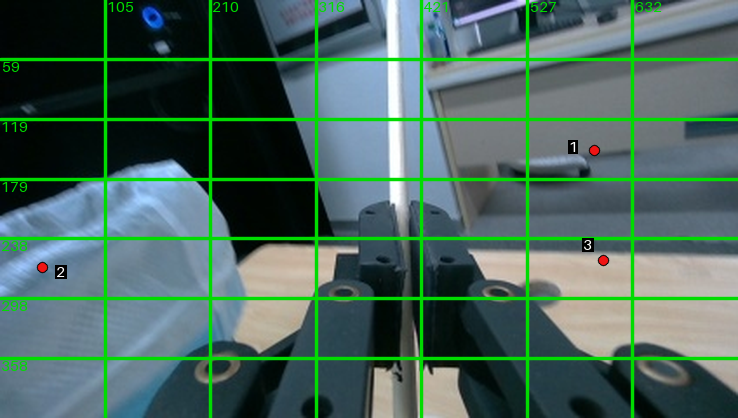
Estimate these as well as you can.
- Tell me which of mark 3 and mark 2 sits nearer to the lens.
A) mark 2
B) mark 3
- A
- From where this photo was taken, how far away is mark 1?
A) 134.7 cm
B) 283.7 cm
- A
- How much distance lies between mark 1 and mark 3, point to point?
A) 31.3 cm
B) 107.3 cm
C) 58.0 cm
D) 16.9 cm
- B
